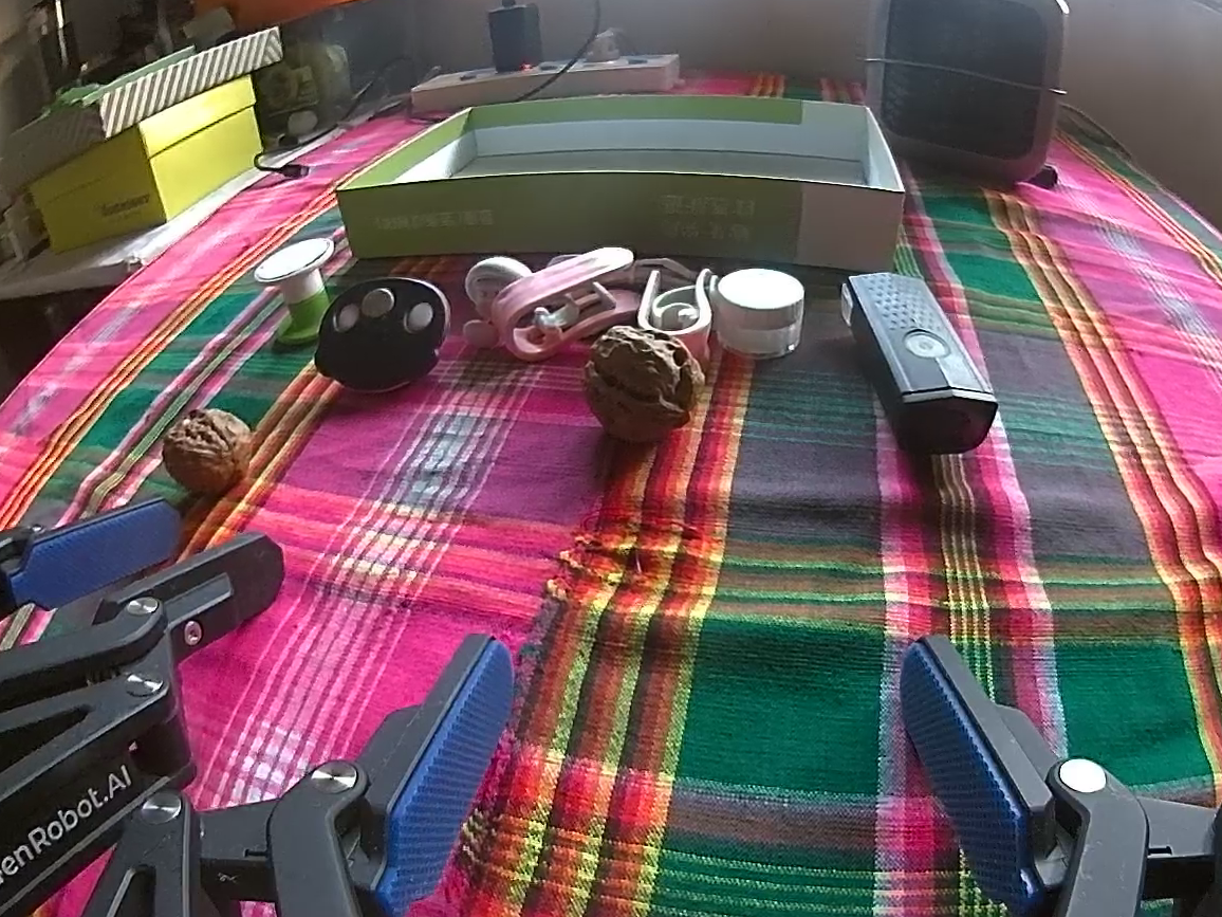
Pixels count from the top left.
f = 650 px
Would the white round jar need a longer hook than the charger to pull it in to the camera?
Answer: No.
Split the photo with one vertical cut so the white round jar and the charger land in different parts: is the white round jar in the left or right part?
Answer: Right.
From the camera's view, to catch the green spool before it topples sideways into the white round jar, put the support on its right or left side?
Answer: Right.
